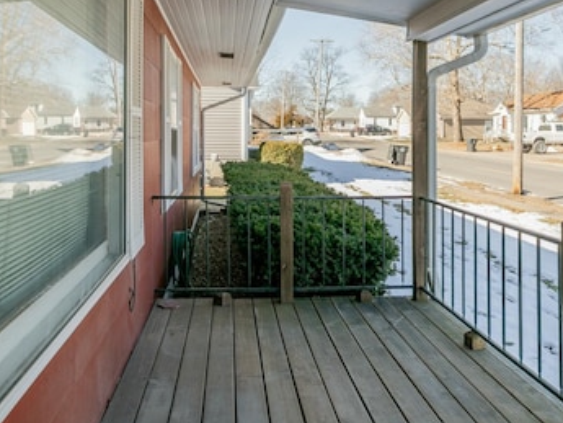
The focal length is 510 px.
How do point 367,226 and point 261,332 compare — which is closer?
point 261,332

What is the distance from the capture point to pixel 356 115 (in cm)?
5954

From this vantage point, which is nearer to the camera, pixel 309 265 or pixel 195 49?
pixel 309 265

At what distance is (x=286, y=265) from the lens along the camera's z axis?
143 inches

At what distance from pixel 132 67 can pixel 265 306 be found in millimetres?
1857

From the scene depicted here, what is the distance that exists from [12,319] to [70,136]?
0.65 meters

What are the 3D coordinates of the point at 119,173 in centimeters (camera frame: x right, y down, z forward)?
(-75, -18, 238)

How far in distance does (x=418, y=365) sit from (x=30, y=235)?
6.75ft

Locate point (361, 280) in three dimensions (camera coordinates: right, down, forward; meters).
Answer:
(0.59, 0.49, 3.82)

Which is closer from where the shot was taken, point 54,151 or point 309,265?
point 54,151

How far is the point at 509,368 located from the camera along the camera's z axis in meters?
2.68

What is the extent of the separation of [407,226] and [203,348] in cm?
492

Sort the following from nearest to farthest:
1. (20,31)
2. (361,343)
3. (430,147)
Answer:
(20,31), (361,343), (430,147)

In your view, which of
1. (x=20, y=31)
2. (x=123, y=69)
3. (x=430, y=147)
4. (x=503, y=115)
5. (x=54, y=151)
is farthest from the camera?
(x=503, y=115)

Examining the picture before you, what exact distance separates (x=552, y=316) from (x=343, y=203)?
5.71 ft

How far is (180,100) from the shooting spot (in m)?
5.66

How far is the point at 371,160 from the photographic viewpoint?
19.9m

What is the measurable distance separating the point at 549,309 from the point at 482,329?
0.79 m

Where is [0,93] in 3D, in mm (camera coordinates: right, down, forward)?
(-658, -277, 1174)

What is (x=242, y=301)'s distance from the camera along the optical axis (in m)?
3.66

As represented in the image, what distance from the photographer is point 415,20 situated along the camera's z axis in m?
3.50

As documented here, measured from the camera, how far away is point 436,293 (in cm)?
369

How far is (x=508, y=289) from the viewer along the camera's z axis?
14.9 ft
